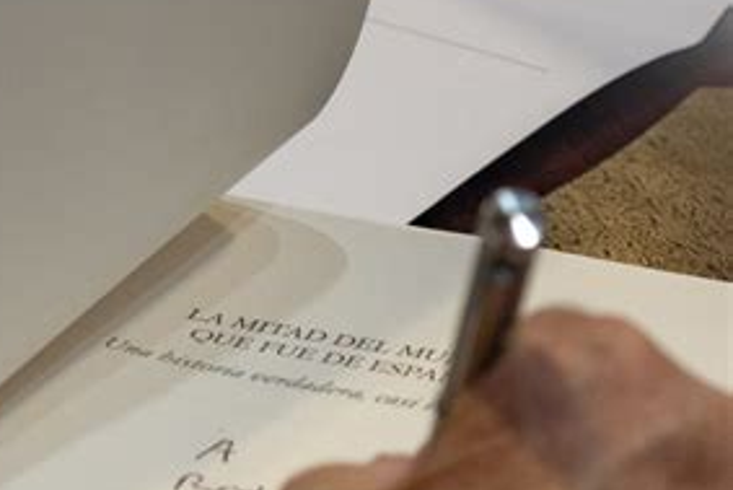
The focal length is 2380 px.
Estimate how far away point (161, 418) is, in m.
0.673
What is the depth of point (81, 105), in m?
0.636
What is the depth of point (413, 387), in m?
0.687
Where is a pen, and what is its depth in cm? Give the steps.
Location: (496, 286)
Endpoints: (436, 431), (524, 190)
Size in pixels = sqrt((524 - 436)^2 + (431 - 190)^2) = 257 px
True size ≈ 5.2 cm
Distance from the camera = focal length * true size / size in pixels = 2380 * 5.2 / 257 = 48.2 cm
